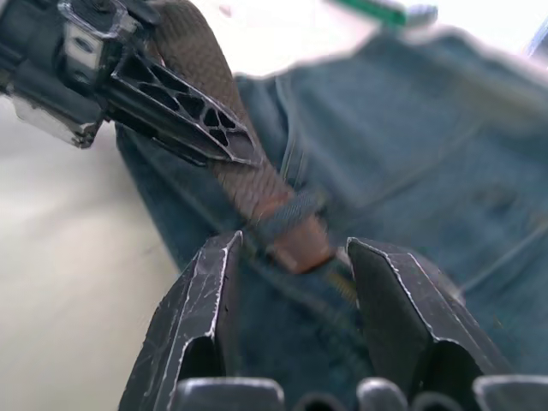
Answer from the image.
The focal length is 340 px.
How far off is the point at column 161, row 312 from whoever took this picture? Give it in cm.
6.5 centimeters
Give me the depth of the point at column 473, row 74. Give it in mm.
343 millimeters
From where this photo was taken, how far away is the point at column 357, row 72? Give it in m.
0.314 meters
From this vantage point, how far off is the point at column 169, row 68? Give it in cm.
14.7 centimeters
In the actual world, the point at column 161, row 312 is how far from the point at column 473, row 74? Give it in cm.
39.3 centimeters
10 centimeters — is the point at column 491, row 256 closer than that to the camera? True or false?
false
